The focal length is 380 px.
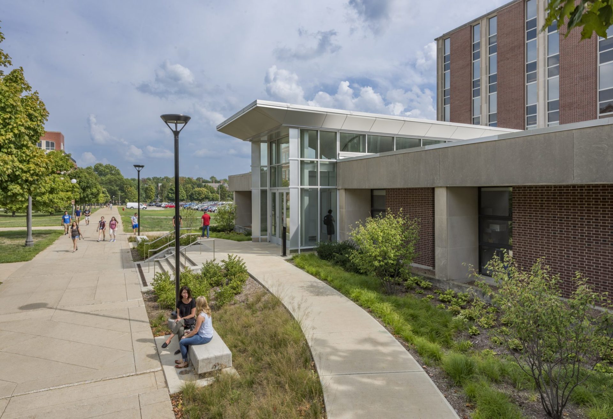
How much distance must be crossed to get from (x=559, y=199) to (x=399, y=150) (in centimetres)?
495

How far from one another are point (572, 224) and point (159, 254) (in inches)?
570

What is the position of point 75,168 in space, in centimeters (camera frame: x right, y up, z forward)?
(-4018, 705, 6656)

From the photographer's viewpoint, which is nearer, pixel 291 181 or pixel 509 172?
pixel 509 172

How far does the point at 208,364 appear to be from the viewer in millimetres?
6281

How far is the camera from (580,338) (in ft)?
14.7

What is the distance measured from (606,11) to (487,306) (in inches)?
309

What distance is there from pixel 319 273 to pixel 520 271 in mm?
5636

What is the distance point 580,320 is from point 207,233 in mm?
20075

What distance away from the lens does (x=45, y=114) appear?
14.1 metres

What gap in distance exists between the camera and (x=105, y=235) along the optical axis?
28266 mm

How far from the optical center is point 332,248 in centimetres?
1464

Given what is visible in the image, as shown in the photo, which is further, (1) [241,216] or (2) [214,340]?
(1) [241,216]

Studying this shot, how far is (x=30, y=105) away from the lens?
1300cm

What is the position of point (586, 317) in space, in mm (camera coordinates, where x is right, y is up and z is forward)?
(3337, -1294, 4562)

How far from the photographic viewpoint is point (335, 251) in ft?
47.6

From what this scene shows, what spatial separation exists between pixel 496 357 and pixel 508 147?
502 centimetres

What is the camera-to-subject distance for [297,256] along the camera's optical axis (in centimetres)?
1527

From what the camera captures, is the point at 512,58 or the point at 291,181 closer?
the point at 291,181

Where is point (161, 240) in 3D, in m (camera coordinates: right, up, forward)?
(-7.18, -1.52, 18.97)

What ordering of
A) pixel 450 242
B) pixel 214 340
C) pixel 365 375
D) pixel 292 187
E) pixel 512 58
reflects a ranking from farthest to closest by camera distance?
pixel 512 58 → pixel 292 187 → pixel 450 242 → pixel 214 340 → pixel 365 375

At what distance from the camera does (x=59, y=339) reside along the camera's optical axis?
7855mm

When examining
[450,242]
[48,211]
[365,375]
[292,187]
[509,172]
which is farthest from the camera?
[48,211]
